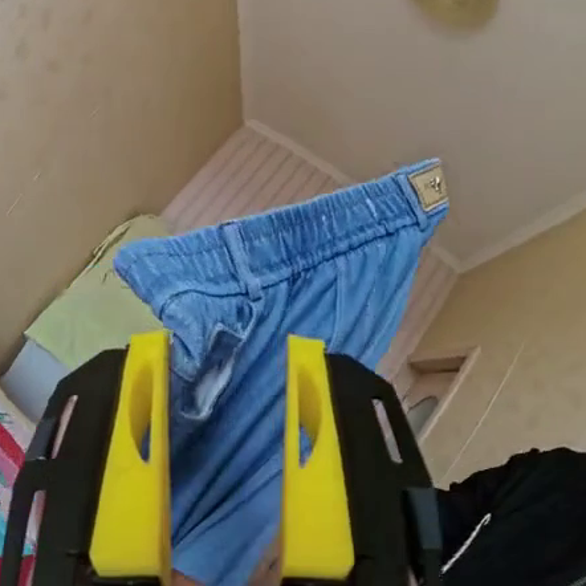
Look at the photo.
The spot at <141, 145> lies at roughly 7 feet from the camera.
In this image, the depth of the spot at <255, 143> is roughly 11 feet.
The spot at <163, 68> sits 6 feet from the camera.
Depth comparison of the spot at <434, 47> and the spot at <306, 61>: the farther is the spot at <306, 61>.
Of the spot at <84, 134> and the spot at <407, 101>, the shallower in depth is the spot at <84, 134>.
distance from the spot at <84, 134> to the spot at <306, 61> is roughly 5 feet
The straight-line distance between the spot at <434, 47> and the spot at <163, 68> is 5 feet.
